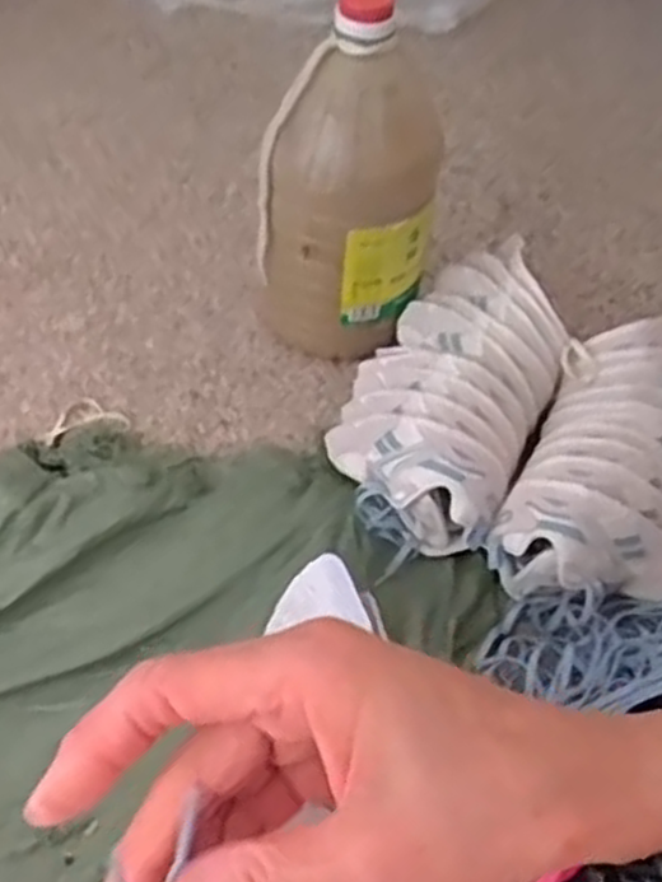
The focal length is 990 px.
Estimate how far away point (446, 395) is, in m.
1.09
